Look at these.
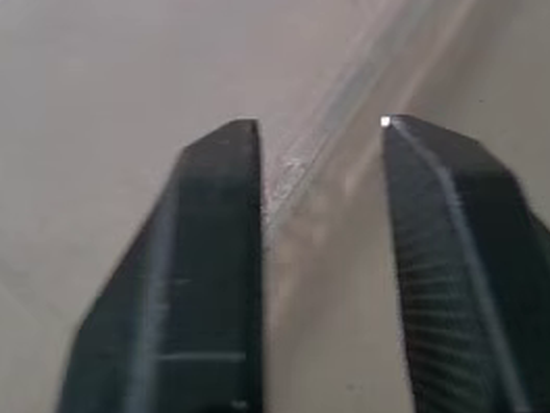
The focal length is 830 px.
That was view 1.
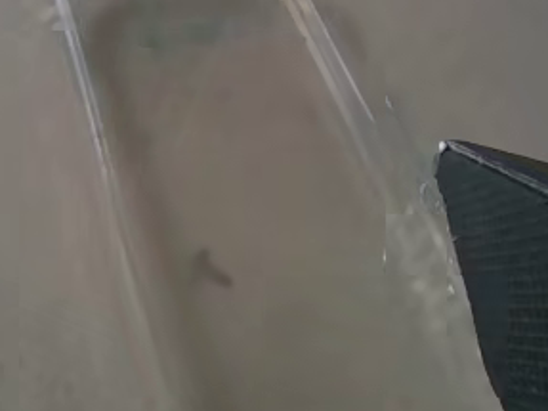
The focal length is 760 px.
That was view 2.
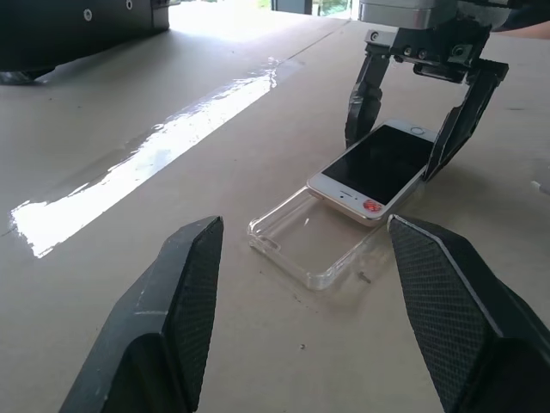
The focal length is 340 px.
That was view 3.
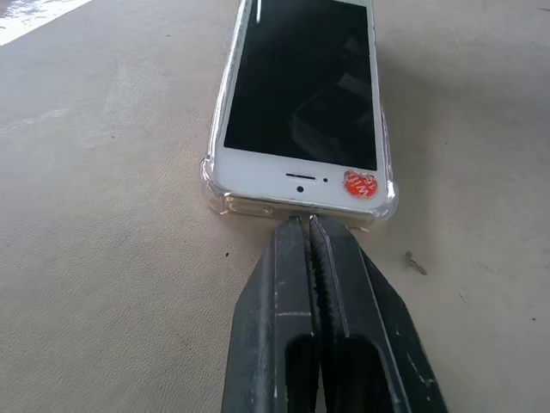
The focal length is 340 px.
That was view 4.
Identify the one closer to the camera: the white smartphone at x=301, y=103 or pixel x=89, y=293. pixel x=89, y=293
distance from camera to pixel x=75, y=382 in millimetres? ~78 millimetres
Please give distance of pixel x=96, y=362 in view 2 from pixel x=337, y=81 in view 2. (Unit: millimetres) ~84 millimetres
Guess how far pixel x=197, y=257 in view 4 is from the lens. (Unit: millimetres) ~100 millimetres
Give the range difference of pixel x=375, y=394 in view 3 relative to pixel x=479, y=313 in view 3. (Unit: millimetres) ~75 millimetres
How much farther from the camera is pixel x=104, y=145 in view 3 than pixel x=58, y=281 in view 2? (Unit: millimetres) 161 millimetres
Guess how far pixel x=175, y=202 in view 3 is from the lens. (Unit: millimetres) ~230 millimetres
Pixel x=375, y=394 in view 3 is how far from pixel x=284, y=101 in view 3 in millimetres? ~283 millimetres
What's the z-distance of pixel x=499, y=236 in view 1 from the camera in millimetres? ~71 millimetres
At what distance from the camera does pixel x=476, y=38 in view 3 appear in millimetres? ~192 millimetres
